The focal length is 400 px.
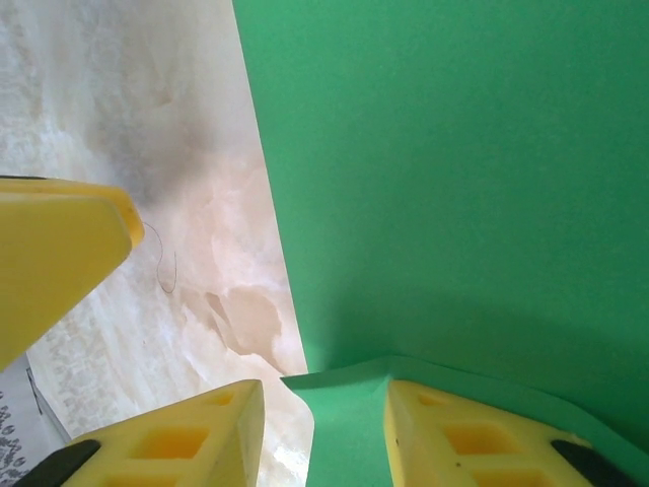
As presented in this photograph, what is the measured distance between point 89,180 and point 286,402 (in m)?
0.15

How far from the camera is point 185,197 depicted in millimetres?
134

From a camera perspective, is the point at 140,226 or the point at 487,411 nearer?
the point at 487,411

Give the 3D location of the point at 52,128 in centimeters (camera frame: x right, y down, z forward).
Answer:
(-14.4, -6.3, 20.9)

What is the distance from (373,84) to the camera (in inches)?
2.92

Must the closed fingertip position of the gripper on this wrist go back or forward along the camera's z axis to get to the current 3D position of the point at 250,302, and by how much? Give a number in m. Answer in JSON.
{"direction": "forward", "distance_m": 0.031}

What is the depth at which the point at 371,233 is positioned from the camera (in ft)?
0.27

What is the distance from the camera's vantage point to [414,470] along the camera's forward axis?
0.232ft

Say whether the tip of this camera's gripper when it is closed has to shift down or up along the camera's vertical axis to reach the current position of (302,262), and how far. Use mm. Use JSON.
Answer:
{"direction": "up", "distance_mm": 32}

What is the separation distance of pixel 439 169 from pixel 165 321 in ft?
0.47

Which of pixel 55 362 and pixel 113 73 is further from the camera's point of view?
pixel 55 362

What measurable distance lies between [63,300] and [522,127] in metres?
0.09

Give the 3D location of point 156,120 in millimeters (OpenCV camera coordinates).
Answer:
(-57, -43, 134)

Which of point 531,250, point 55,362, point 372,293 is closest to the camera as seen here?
point 531,250

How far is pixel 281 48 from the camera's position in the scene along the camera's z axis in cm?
8.9

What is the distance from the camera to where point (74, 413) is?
38.4 cm

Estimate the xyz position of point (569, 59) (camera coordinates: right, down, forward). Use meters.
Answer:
(0.034, -0.026, 0.054)

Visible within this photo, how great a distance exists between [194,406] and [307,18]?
8.0 cm

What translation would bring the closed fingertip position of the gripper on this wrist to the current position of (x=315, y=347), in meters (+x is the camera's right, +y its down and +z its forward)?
(-0.003, -0.009, 0.011)

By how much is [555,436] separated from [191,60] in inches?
4.84

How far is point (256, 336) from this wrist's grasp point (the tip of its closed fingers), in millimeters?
41

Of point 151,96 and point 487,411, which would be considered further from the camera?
point 151,96

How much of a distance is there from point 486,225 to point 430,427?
35 millimetres

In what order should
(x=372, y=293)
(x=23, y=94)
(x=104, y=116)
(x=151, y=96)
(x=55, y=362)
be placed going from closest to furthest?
1. (x=372, y=293)
2. (x=151, y=96)
3. (x=104, y=116)
4. (x=23, y=94)
5. (x=55, y=362)

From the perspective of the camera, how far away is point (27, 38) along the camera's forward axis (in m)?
0.20

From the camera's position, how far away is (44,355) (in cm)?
41.8

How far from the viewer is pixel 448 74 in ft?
0.21
